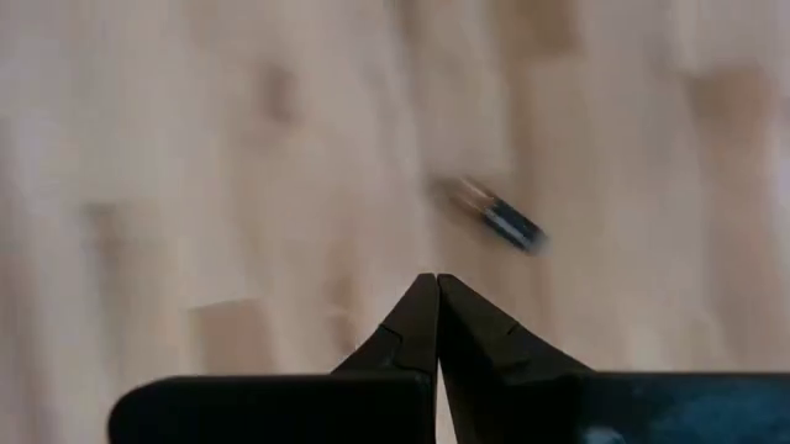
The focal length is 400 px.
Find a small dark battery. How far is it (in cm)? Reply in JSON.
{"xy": [501, 222], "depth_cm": 19.6}
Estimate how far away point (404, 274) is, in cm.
20.2
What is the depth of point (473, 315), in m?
0.08
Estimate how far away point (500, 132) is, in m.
0.20
